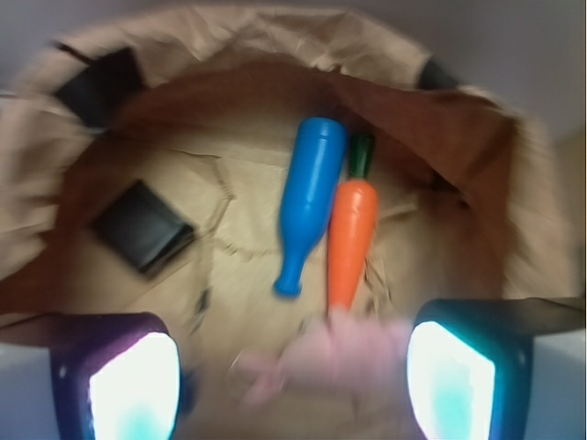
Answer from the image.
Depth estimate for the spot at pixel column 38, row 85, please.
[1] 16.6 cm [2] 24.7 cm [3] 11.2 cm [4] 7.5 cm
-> [3] 11.2 cm
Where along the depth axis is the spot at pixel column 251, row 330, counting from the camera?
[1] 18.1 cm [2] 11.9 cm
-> [1] 18.1 cm
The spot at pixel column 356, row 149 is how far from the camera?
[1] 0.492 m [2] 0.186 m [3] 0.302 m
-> [2] 0.186 m
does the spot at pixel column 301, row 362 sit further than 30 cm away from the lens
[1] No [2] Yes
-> [1] No
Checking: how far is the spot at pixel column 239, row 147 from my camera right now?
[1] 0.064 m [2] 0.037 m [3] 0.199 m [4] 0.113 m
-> [3] 0.199 m
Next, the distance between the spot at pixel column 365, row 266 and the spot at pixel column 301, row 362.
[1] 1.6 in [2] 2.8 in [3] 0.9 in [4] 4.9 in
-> [2] 2.8 in
